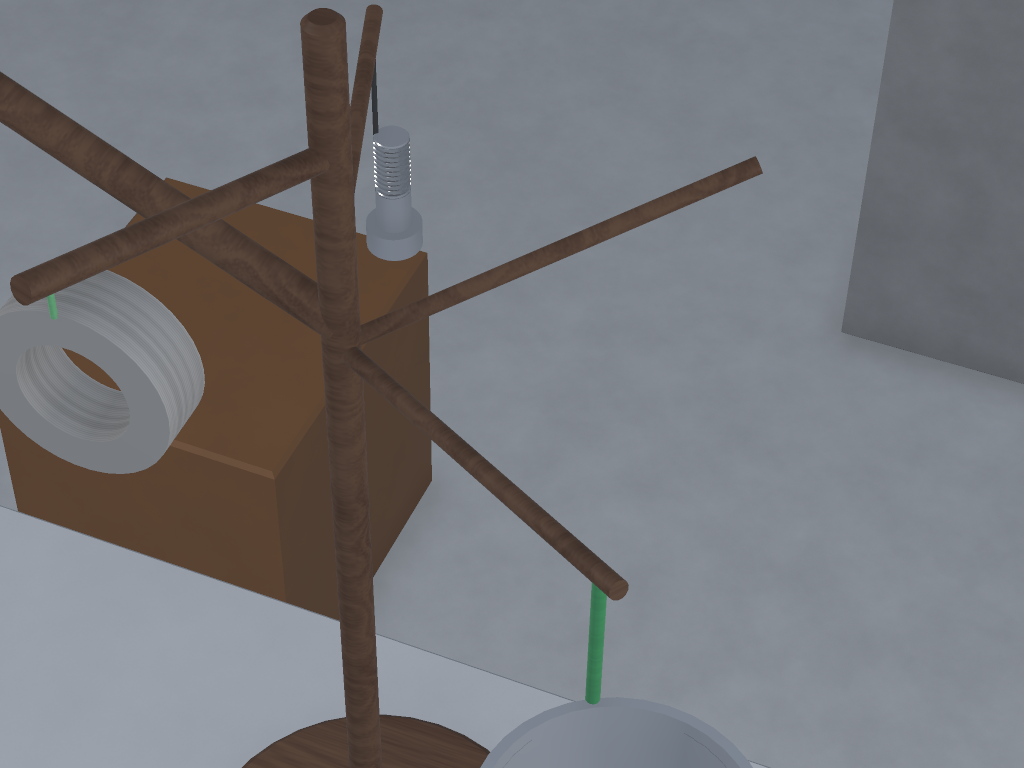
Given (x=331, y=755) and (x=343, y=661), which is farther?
(x=331, y=755)

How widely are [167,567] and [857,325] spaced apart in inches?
57.30

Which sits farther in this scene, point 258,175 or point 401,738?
point 401,738

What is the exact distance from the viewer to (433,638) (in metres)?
2.037

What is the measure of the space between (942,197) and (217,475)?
2.573 feet

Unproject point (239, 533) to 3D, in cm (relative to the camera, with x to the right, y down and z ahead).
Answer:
(-22.3, 12.2, 183.8)

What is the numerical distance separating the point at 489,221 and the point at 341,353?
5.936 feet

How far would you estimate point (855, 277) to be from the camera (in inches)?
89.31

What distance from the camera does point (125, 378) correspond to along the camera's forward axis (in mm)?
549

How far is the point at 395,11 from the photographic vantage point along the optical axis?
272.3 centimetres

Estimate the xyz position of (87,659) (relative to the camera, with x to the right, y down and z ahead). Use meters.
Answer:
(-0.173, 0.112, 0.915)

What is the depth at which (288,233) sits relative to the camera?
197.4cm

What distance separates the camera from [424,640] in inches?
80.13

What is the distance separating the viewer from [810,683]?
2.006m

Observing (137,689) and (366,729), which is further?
(137,689)

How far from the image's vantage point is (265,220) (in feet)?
6.516

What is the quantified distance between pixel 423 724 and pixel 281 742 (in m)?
0.055
